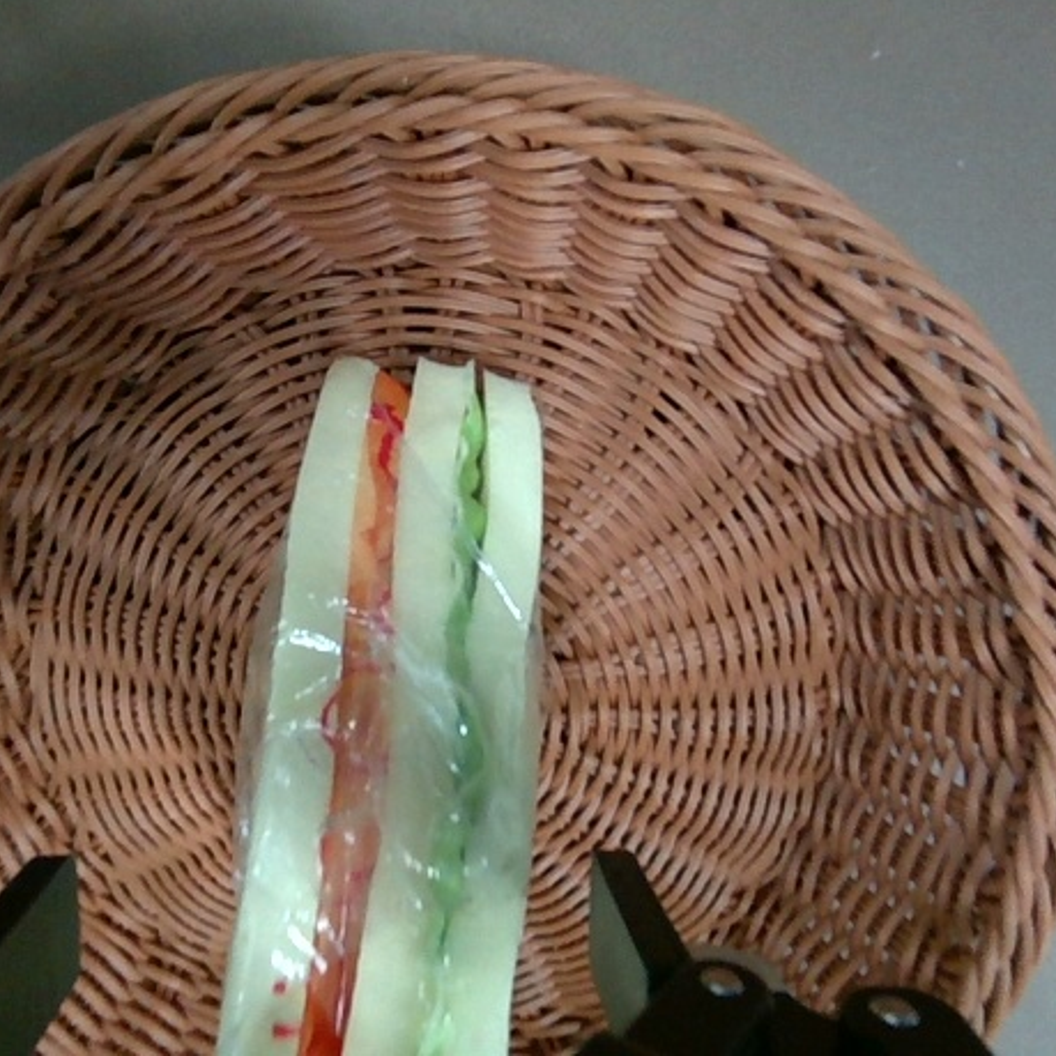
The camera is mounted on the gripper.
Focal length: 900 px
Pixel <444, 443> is 0.05 metres above the table.
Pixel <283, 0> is 0.00 metres above the table.
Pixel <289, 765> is 0.07 metres above the table.
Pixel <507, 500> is 0.05 metres above the table.
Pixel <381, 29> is 0.00 metres above the table.
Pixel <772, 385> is 0.03 metres above the table.
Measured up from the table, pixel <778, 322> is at 0.04 metres.
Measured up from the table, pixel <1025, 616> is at 0.06 metres.
